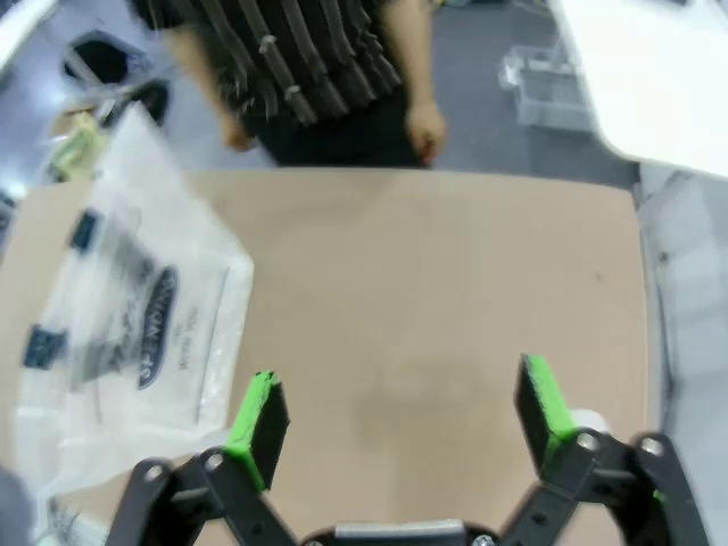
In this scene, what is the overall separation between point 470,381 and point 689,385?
47.99 inches

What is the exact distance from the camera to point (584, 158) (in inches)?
64.60

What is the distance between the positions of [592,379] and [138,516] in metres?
0.51

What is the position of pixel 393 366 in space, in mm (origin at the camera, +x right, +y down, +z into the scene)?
(28, 103, 491)

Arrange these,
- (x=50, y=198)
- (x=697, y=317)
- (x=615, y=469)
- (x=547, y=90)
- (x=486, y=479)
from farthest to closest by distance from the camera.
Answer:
(x=547, y=90) → (x=697, y=317) → (x=50, y=198) → (x=486, y=479) → (x=615, y=469)

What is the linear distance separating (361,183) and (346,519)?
0.45m

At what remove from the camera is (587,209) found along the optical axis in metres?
0.54

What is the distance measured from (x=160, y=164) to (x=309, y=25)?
30.5 cm

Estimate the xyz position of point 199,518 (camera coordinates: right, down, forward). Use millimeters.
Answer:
(-43, 60, 86)

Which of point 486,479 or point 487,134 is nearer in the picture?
point 486,479

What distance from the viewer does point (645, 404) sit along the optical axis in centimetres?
43.2

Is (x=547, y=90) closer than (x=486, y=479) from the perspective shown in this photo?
No

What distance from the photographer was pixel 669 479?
6.8 cm

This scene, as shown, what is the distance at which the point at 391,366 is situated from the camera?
0.49 m

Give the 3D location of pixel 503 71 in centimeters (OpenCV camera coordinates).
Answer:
(67.9, -106.8, 183.6)

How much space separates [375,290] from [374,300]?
0.045ft

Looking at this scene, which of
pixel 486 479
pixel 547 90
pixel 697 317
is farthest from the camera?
pixel 547 90

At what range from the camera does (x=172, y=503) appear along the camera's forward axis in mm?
80

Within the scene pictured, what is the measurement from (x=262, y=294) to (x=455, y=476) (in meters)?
0.34

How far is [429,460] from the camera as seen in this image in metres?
0.45

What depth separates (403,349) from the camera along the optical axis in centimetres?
49.7

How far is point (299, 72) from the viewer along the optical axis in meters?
0.58

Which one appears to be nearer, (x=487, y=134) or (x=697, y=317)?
(x=697, y=317)
